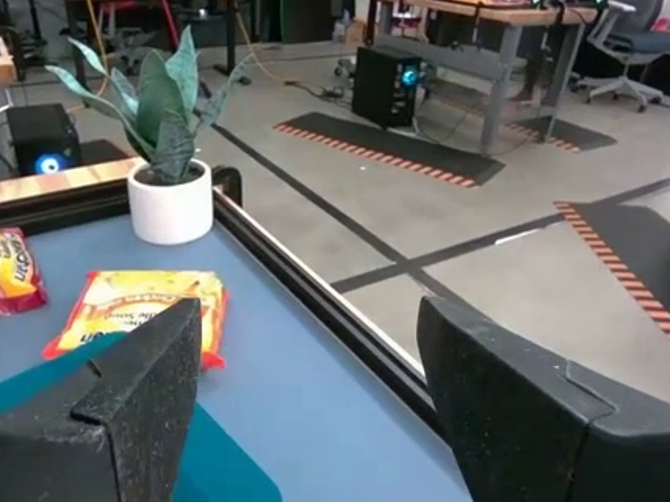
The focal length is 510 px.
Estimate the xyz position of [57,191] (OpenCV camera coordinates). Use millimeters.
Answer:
(-368, -79, 634)

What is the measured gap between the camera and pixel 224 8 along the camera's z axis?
4151 mm

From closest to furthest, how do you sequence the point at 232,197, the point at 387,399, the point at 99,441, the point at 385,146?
the point at 99,441
the point at 387,399
the point at 232,197
the point at 385,146

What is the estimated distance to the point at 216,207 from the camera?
635mm

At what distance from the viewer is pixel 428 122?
11.953 ft

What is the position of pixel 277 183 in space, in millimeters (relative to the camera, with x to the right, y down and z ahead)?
(-311, -360, 2698)

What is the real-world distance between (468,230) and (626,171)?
4.523ft

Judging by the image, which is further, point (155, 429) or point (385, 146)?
point (385, 146)

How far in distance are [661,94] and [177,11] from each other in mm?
3925

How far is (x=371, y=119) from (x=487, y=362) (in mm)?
3668

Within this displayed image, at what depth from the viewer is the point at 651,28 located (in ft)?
13.342

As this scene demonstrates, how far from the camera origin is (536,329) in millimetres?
1877

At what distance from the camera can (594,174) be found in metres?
3.103

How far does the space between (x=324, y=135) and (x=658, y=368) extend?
2.242 m

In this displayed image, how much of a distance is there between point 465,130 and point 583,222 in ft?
3.995

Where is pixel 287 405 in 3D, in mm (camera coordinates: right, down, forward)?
(-38, 120, 399)

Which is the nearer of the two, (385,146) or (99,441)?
(99,441)

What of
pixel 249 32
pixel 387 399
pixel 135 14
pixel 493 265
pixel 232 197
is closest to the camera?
pixel 387 399

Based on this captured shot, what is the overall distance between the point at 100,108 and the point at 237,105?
349.6 centimetres

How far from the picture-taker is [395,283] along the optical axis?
202.2 cm

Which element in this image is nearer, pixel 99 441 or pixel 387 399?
pixel 99 441

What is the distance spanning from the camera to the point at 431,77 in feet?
12.413

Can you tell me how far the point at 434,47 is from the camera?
3.361 metres
